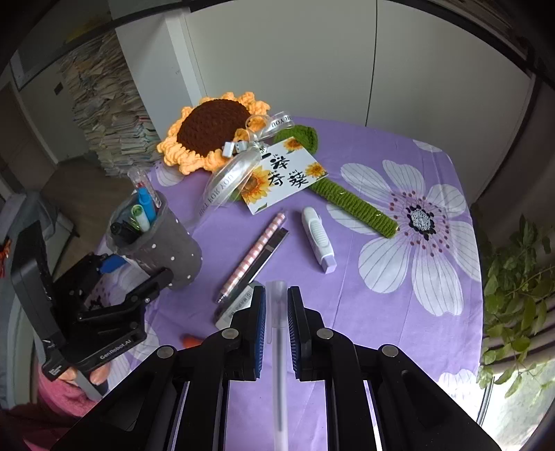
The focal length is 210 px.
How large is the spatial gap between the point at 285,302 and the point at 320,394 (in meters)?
0.121

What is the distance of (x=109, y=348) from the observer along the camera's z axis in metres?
0.108

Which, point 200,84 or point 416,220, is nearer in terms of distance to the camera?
point 416,220

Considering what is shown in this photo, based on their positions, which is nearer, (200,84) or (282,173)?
(282,173)

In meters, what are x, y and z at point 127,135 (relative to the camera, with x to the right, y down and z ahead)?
(-0.803, -0.552, 0.852)

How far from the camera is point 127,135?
33.71 inches

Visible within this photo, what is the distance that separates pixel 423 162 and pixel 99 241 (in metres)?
1.455

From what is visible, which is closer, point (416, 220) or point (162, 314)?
point (162, 314)

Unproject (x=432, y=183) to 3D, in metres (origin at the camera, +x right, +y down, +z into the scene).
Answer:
(0.258, -0.088, 0.274)

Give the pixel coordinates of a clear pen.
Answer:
(278, 333)

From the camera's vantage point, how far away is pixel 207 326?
0.664ft

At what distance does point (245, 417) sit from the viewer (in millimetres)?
150

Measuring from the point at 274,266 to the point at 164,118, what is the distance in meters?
0.735

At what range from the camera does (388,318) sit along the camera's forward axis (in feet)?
0.617

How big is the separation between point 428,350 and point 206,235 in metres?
0.297

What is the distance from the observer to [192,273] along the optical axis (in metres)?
0.221

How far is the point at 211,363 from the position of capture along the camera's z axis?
0.198ft

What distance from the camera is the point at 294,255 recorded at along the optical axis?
237mm
